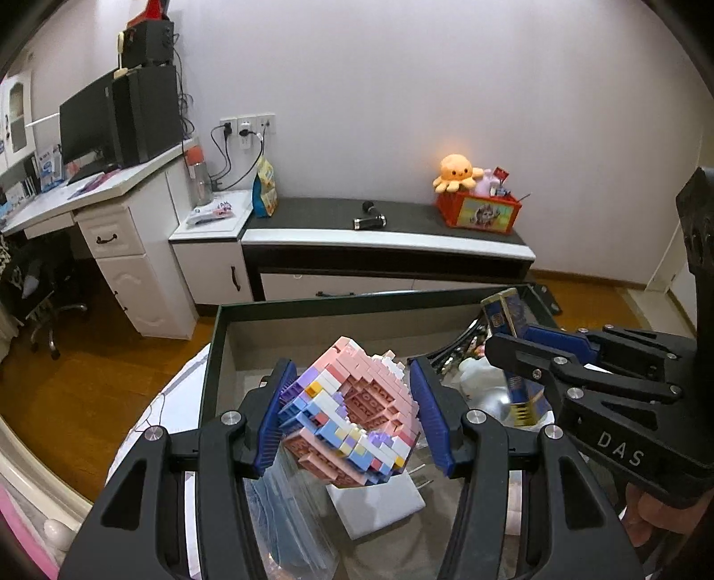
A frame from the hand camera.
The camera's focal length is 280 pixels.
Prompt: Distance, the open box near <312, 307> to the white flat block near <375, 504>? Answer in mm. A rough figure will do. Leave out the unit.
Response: 142

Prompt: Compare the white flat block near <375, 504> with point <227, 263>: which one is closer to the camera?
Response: white flat block near <375, 504>

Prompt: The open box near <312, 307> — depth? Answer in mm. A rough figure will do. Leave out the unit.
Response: 202

